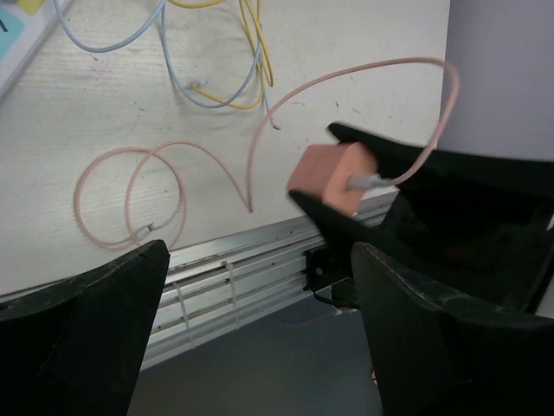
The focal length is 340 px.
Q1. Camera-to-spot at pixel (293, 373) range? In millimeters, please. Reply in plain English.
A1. The camera is separated from the spot at pixel (293, 373) by 562 millimetres.

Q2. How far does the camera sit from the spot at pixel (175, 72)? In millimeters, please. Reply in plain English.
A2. In this image, the depth of the spot at pixel (175, 72) is roughly 349 millimetres.

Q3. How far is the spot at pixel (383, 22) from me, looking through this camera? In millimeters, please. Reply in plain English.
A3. As far as I can tell, the spot at pixel (383, 22) is 502 millimetres from the camera.

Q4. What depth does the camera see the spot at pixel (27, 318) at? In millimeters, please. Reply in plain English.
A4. The distance from the camera to the spot at pixel (27, 318) is 66 millimetres.

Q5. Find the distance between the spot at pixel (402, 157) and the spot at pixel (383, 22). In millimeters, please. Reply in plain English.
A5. The segment joining the spot at pixel (402, 157) and the spot at pixel (383, 22) has a length of 405 millimetres.

